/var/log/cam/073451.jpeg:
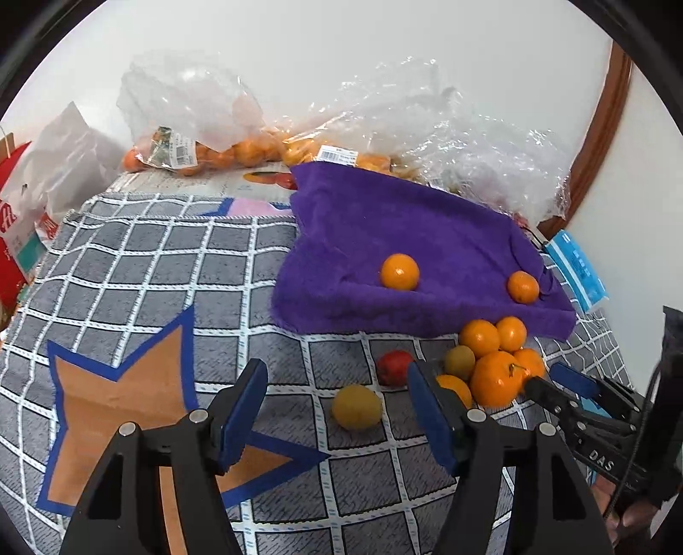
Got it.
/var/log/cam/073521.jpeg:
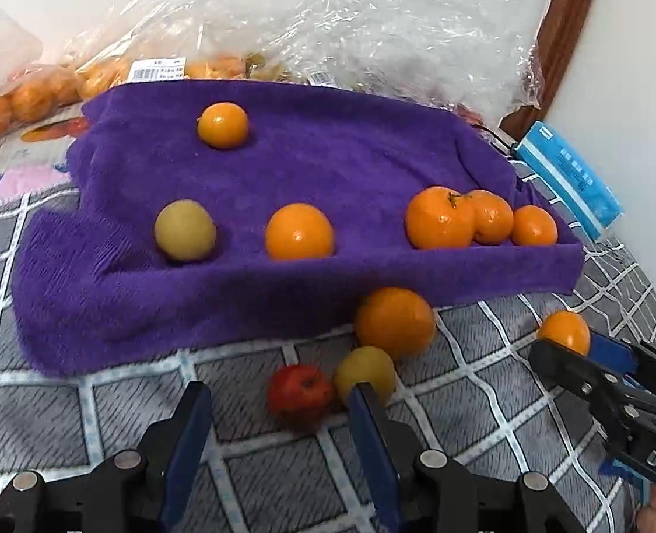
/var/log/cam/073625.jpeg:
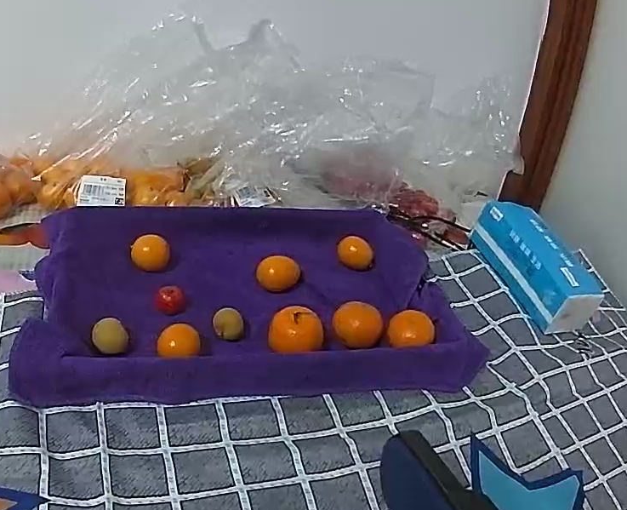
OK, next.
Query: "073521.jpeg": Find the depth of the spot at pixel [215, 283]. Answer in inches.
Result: Estimated at 4.5 in.
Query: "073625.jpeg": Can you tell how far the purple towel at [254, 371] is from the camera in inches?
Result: Roughly 14.2 in.
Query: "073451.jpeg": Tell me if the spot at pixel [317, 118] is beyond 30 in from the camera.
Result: no
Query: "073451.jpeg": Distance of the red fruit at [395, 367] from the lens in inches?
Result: Maybe 6.0 in.
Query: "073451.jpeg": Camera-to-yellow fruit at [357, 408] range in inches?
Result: That's 5.0 in.
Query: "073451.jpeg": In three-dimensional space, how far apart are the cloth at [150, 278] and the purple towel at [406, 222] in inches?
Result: ~10.9 in
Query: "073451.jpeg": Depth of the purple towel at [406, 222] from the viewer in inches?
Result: The camera is 11.8 in from the purple towel at [406, 222].
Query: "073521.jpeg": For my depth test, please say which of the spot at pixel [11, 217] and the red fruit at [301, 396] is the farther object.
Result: The spot at pixel [11, 217] lies farther out.
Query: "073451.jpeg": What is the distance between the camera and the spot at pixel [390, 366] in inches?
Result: Roughly 6.0 in from the viewpoint.
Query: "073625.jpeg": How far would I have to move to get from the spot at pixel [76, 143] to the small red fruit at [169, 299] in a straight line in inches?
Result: Estimated: 9.0 in.
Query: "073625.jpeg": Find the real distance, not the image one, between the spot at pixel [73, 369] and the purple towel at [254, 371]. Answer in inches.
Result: Close to 5.0 in.
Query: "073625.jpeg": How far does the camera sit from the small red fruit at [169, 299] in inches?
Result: Depth: 16.3 in.
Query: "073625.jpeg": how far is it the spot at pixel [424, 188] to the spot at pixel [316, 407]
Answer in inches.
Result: About 14.8 in.
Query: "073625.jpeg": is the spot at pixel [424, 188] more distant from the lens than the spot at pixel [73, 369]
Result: yes
